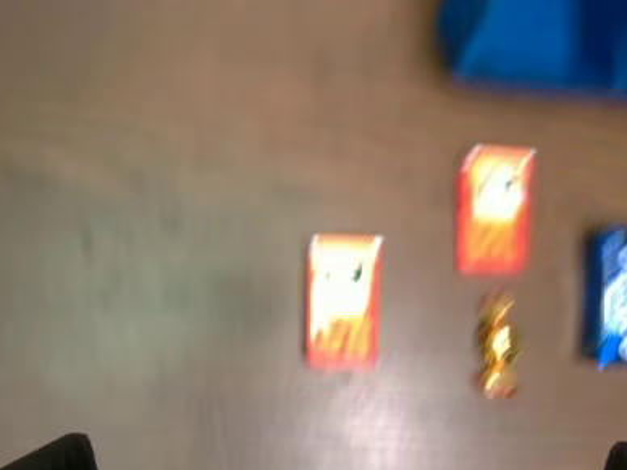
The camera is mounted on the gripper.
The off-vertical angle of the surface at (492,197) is 90 degrees.
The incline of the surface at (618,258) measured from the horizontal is 4 degrees.
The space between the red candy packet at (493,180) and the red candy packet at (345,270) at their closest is 45 mm.
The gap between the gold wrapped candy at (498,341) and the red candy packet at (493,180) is 13 mm.
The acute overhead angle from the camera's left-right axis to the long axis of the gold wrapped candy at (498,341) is 89 degrees.
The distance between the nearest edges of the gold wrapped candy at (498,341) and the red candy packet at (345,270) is 60 mm.
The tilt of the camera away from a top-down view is 11 degrees.
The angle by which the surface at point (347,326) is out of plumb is 90 degrees.
